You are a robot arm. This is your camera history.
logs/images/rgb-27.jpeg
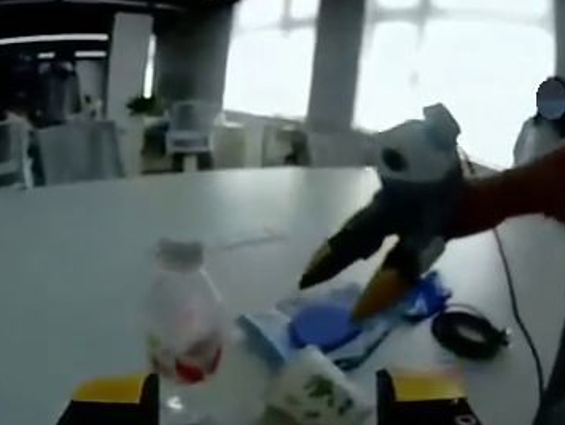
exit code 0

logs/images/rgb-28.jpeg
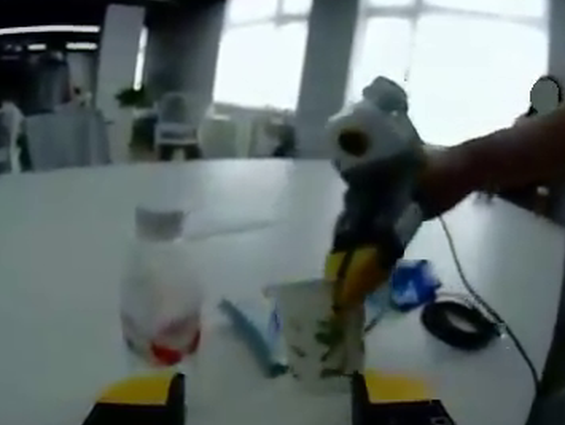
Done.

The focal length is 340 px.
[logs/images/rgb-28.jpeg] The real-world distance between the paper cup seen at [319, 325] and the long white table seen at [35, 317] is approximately 13 inches.
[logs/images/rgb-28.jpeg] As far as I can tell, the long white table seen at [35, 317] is 12 inches from the camera.
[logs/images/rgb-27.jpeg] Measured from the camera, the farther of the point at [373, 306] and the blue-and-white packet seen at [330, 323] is the blue-and-white packet seen at [330, 323].
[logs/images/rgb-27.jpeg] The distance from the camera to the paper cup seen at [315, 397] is 10 inches.
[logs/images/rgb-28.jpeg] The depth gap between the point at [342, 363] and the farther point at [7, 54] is 73 inches.
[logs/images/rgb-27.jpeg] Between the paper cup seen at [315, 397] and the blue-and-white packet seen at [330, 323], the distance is 7 inches.
